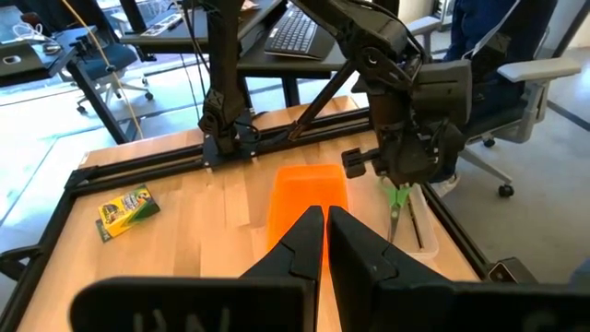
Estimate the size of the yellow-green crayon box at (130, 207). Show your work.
Actual span ≈ 12.6 cm
Endpoints: (97, 226), (152, 196)
Apparent span = √((152 − 97)² + (226 − 196)²) = 63 px
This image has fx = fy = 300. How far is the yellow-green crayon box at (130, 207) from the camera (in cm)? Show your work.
Depth = focal length × actual span / apparent span = 300 × 12.6 / 63 = 60.0 cm
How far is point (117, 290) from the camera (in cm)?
3.4
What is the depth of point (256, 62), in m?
0.919
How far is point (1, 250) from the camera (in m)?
1.699
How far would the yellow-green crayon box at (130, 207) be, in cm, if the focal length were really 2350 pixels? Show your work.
Depth = focal length × actual span / apparent span = 2350 × 12.6 / 63 = 470.0 cm
